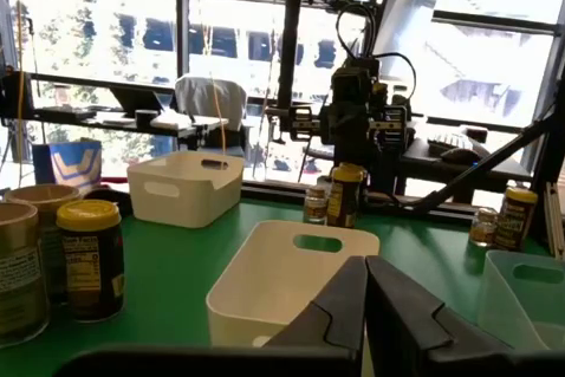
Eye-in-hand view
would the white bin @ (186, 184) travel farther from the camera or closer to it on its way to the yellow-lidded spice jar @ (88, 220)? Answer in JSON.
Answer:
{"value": "closer"}
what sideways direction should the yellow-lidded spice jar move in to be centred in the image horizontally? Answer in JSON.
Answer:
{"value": "right"}
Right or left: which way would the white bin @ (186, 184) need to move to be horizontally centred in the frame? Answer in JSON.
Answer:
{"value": "right"}
